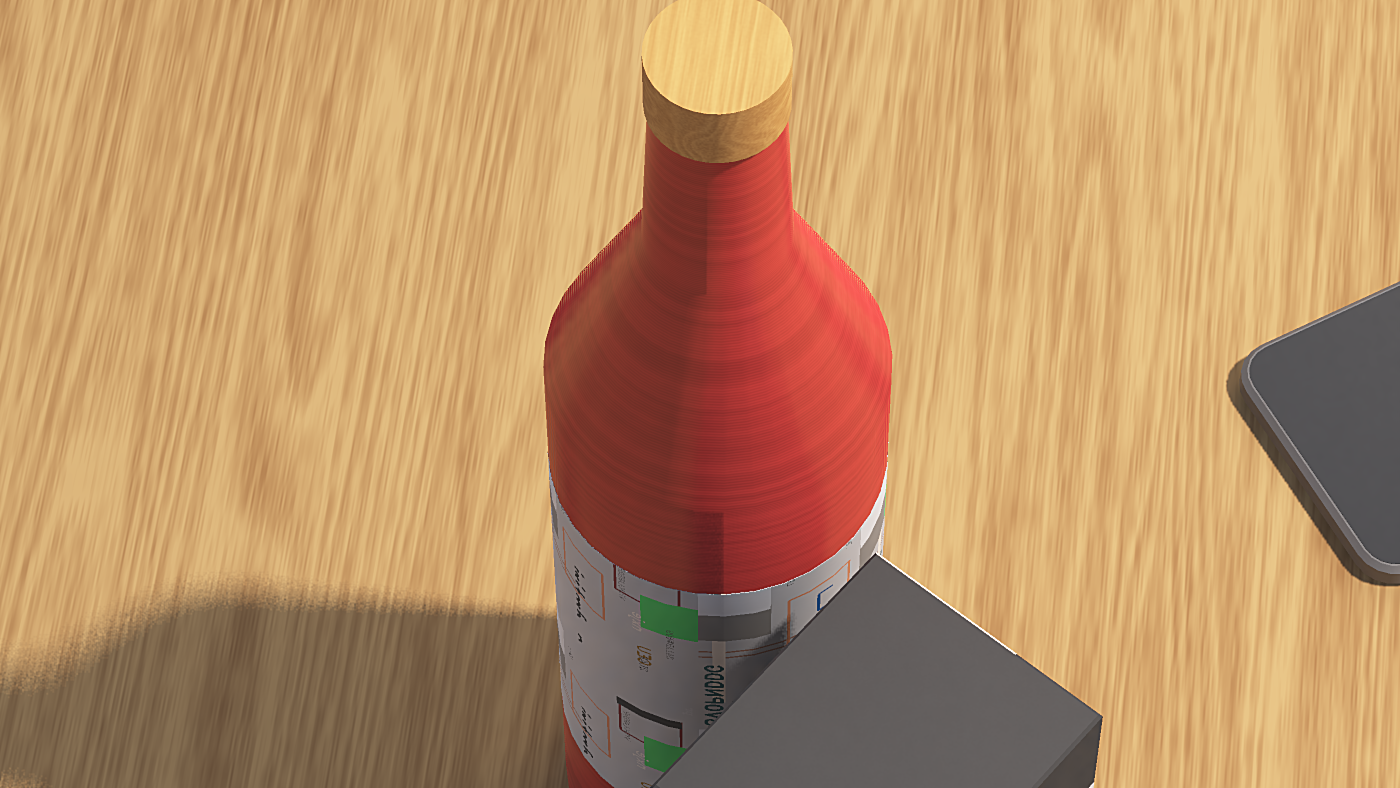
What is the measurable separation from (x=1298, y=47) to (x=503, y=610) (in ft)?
0.900

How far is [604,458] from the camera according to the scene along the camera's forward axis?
1.090 m

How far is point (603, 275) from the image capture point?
42.56 inches

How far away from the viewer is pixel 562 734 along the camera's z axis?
4.163 feet

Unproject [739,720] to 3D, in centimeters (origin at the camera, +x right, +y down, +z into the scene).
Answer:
(0.8, 7.0, 108.6)

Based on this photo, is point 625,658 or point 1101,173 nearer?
point 625,658

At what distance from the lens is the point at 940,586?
129.1cm

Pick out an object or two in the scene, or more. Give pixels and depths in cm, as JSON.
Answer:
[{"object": "bottle", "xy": [705, 411], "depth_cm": 107.2}]

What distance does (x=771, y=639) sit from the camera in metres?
1.139

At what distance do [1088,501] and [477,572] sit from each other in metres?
0.157

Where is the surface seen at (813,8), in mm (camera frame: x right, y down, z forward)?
(31, -105, 1386)

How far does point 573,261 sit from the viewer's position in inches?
52.88

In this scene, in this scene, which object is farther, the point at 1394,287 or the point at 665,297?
the point at 1394,287

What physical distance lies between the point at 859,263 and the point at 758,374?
0.277 meters

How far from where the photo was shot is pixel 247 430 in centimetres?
131.6

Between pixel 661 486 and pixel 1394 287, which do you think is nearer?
pixel 661 486

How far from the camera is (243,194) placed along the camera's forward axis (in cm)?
135.5

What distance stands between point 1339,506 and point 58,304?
33.8cm
